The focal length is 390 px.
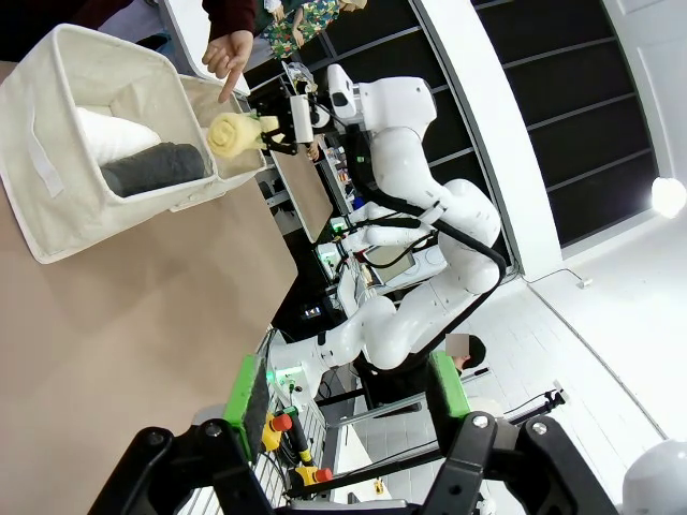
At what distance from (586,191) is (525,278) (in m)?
1.324

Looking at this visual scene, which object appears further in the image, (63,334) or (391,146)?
(391,146)

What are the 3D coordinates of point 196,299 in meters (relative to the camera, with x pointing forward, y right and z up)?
(0.620, -0.244, -0.061)

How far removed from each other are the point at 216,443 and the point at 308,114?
0.562m

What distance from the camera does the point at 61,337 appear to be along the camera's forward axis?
328mm

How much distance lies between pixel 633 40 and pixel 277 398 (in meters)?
4.973

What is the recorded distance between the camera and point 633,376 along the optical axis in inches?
91.90

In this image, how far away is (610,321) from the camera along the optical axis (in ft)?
9.864

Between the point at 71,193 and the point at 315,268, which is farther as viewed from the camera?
the point at 315,268

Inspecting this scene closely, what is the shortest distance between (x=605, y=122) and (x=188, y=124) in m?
4.842

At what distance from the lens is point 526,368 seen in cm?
309.9

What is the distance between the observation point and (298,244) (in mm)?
2116

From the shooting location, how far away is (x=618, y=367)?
2.508 meters

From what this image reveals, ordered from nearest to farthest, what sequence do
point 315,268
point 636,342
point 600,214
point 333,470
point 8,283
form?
point 8,283 < point 333,470 < point 315,268 < point 636,342 < point 600,214

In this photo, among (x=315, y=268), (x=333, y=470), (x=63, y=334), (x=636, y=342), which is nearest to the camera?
(x=63, y=334)

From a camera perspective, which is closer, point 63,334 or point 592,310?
point 63,334

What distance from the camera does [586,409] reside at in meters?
2.358

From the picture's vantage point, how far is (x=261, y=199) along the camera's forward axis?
114.3cm

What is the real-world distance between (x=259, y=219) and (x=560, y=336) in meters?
3.243

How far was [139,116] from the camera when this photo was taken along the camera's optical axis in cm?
53.4

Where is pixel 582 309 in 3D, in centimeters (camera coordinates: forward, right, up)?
(337.7, 239.6, -46.2)

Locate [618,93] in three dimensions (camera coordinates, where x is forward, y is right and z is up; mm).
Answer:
(3538, 3331, 2046)

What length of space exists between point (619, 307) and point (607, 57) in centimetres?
292.9
